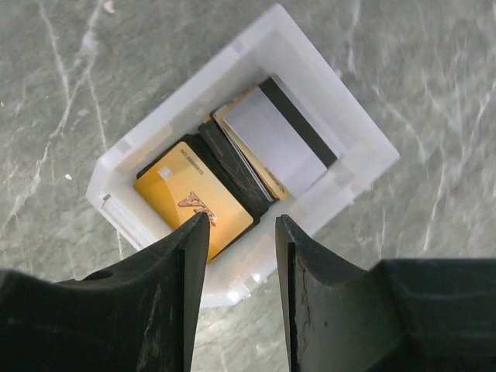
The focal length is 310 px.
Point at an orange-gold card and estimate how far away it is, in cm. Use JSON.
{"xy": [180, 186], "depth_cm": 24.0}
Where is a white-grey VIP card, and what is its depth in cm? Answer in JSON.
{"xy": [256, 119], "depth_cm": 23.5}
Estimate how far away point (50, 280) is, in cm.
25.7
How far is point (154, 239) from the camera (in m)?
0.21
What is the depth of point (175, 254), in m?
0.10
